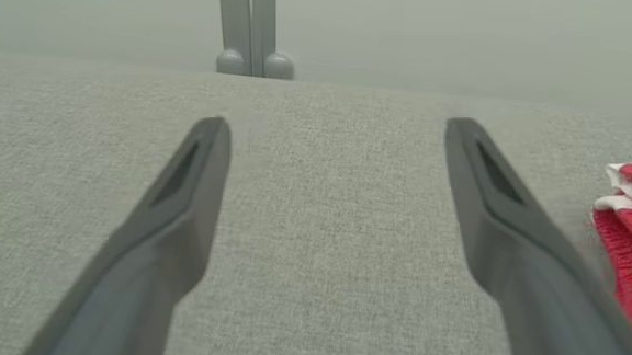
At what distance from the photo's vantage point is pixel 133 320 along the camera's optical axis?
0.071 m

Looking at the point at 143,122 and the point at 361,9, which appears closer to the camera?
the point at 143,122

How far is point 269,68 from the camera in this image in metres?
0.740

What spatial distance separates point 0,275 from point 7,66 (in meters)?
0.237

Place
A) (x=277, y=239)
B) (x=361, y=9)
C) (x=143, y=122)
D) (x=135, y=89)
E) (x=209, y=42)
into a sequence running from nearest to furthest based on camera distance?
(x=277, y=239)
(x=143, y=122)
(x=135, y=89)
(x=361, y=9)
(x=209, y=42)

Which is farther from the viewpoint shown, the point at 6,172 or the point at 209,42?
the point at 209,42

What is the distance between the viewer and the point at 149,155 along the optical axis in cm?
34.1

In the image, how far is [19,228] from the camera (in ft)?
0.941

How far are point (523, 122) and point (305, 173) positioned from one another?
18.1cm

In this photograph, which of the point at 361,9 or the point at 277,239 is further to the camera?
the point at 361,9

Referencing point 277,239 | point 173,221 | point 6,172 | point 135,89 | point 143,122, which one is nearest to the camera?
point 173,221

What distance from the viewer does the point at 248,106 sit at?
398mm

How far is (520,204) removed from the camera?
0.287 feet

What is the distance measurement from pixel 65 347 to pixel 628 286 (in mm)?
253

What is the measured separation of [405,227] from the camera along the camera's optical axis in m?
0.304

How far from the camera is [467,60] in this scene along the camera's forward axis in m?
0.689

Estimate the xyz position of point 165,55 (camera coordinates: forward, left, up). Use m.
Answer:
(0.750, 0.215, 0.173)

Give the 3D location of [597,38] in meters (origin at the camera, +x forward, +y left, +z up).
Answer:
(0.644, -0.345, 0.169)

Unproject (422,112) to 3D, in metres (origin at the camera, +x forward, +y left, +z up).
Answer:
(0.408, -0.081, 0.050)

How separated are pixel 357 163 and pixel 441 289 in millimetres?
101

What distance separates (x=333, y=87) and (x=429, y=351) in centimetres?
23.8

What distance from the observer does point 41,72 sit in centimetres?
42.2

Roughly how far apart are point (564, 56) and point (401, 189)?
453 mm
